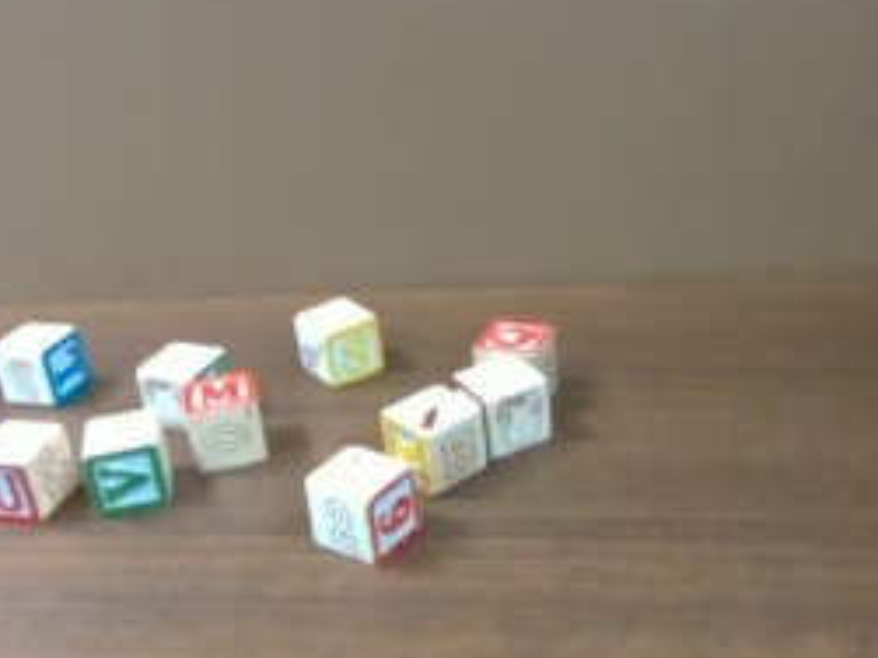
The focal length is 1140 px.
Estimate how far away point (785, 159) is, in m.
0.600
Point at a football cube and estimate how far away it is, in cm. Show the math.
Pixel: (432, 425)
Edge pixels: (416, 396), (459, 481)
Apparent span = √((459 − 416)² + (481 − 396)²) = 95 px
Physical span ≈ 3.8 cm
Distance from the camera = focal length × physical span ÷ apparent span = 1140 × 3.8 ÷ 95 = 45.6 cm
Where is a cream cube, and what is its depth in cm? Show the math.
Pixel: (362, 488)
Edge pixels: (304, 485), (420, 524)
Apparent span = √((420 − 304)² + (524 − 485)²) = 122 px
Physical span ≈ 4.6 cm
Distance from the camera = focal length × physical span ÷ apparent span = 1140 × 4.6 ÷ 122 = 43.0 cm
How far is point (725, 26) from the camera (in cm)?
57.2
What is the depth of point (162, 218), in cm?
65.1
